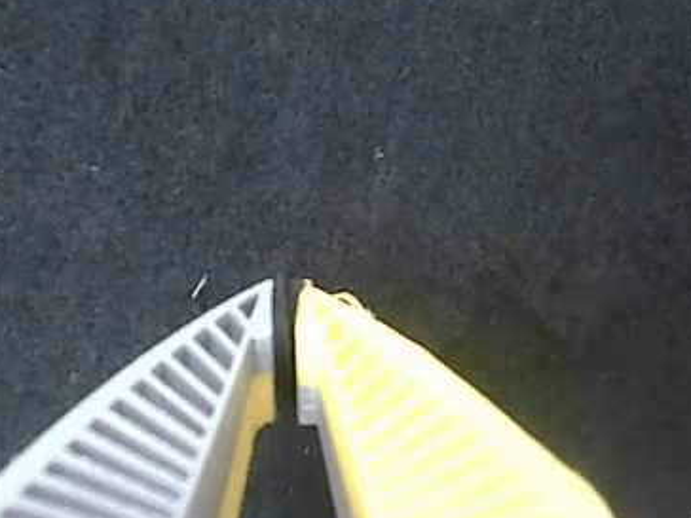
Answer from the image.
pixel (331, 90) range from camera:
16.4 cm.
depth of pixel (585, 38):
17.3 cm.
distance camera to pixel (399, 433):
10.3 cm.
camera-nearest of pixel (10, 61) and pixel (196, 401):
Pixel (196, 401).
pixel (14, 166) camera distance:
15.4 cm.
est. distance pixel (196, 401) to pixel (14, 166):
7.1 cm.
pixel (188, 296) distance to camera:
15.5 cm.
